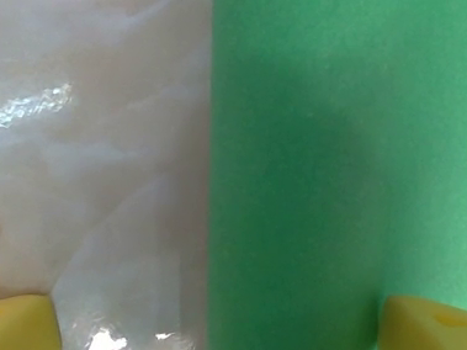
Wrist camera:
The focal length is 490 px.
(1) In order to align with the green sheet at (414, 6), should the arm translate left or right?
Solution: right
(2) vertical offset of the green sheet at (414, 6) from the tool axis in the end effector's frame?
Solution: 5.5 cm up
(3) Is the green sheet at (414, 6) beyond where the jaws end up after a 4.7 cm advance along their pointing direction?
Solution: no
